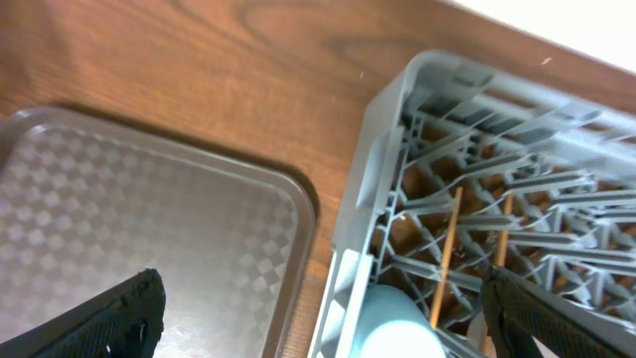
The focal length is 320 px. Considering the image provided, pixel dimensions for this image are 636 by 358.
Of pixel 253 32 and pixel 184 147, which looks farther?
pixel 253 32

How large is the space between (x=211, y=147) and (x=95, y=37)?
163 mm

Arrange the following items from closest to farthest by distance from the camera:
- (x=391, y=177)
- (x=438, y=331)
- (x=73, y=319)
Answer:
(x=73, y=319) → (x=391, y=177) → (x=438, y=331)

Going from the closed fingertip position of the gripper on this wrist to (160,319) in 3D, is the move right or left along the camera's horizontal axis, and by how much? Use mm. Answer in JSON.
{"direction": "left", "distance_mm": 45}

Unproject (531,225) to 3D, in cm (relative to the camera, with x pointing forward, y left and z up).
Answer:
(31.9, -21.5, -4.8)

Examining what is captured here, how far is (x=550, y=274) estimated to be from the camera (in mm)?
316

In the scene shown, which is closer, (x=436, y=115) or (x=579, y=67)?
(x=436, y=115)

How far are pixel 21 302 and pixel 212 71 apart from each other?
0.883 ft

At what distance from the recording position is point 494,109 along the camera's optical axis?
0.952 feet

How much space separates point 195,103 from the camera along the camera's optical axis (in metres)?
0.323

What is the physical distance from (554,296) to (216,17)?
0.368m

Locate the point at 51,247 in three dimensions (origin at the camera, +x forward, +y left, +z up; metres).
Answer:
(0.286, 0.237, -0.062)

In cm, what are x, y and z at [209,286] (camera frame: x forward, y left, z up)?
(29.5, 9.7, -10.0)

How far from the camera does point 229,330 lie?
0.956 ft

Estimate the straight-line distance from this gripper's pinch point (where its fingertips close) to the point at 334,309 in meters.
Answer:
0.168

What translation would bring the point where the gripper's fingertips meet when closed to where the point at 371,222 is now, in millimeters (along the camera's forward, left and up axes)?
(125, -38, 4)

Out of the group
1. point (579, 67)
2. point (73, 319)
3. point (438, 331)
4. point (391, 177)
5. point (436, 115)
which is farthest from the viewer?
point (579, 67)

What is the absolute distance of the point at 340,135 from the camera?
0.335 metres

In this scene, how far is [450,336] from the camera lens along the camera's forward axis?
27.9 cm

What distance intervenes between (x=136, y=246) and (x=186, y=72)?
6.94 inches

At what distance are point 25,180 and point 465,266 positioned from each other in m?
0.419

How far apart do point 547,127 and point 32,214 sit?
0.473 m

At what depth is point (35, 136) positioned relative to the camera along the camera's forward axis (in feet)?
0.970

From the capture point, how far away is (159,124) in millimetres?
315

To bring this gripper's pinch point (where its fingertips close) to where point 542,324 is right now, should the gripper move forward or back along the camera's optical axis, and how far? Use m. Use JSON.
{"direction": "back", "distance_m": 0.024}

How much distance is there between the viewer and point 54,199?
29.2 cm
